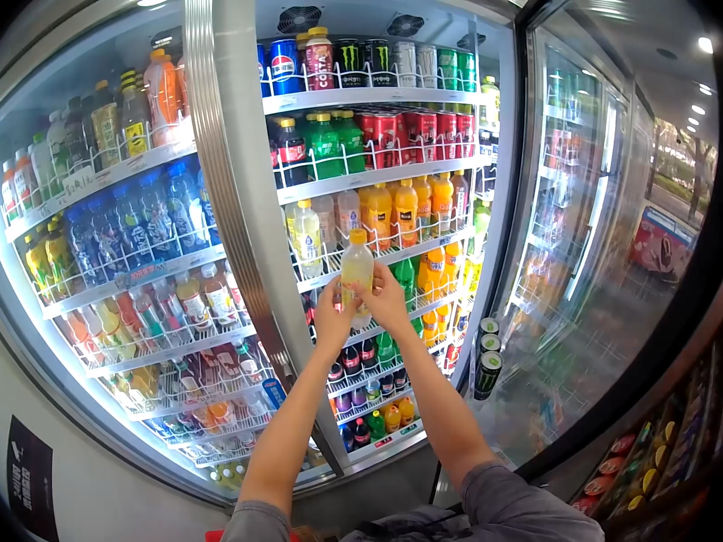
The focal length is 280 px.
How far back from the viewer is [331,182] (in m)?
0.58

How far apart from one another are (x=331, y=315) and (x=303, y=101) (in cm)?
41.4

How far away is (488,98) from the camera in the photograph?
678 millimetres

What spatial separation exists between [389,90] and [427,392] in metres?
0.61

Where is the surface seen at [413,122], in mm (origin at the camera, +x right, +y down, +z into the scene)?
(144, -410, 686)

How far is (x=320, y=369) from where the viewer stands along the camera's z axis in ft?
1.39

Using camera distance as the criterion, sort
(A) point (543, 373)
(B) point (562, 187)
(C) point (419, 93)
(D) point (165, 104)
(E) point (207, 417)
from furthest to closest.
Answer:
(B) point (562, 187) → (A) point (543, 373) → (E) point (207, 417) → (C) point (419, 93) → (D) point (165, 104)

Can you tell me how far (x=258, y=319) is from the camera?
0.47 metres

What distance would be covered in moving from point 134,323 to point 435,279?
97.6 centimetres

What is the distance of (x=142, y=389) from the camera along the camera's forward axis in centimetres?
62.7

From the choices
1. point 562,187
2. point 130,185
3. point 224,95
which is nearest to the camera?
point 224,95

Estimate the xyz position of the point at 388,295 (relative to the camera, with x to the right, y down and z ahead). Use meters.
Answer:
(0.047, 0.041, 0.476)

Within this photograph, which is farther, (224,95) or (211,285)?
(211,285)

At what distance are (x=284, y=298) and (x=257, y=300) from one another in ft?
0.26

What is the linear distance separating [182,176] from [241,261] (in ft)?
0.90

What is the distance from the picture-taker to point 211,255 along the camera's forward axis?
544mm

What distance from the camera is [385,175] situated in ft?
2.08

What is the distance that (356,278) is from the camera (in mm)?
506

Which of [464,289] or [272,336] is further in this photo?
[464,289]

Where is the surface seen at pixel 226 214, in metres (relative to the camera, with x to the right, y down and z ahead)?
(-0.193, -0.080, 0.361)

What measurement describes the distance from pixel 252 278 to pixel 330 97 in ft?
1.27

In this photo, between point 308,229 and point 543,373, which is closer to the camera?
point 308,229

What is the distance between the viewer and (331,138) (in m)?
0.57
